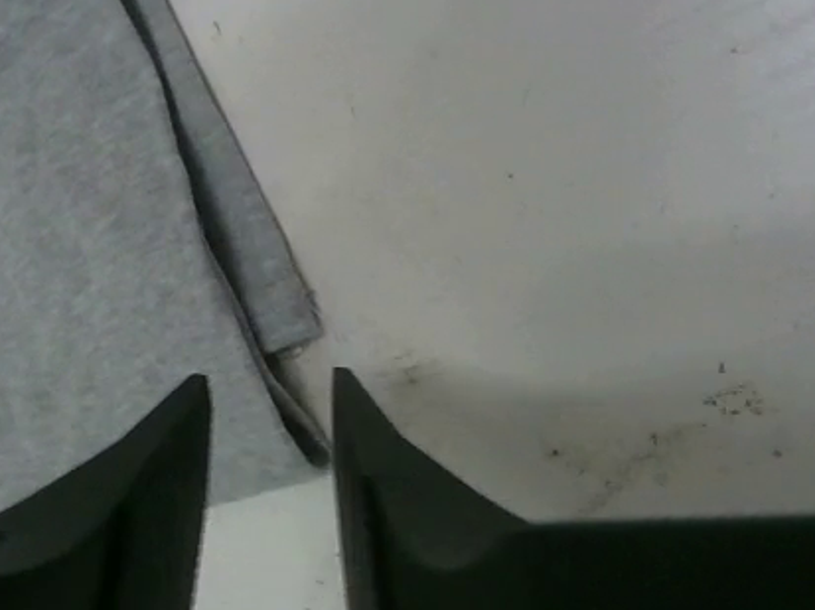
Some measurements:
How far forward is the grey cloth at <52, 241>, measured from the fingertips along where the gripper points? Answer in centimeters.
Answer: around 9.9 cm
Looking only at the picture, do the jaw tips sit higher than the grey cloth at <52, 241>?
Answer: no
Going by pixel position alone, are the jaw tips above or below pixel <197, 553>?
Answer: above
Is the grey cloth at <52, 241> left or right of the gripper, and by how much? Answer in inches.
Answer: left 3.0 in
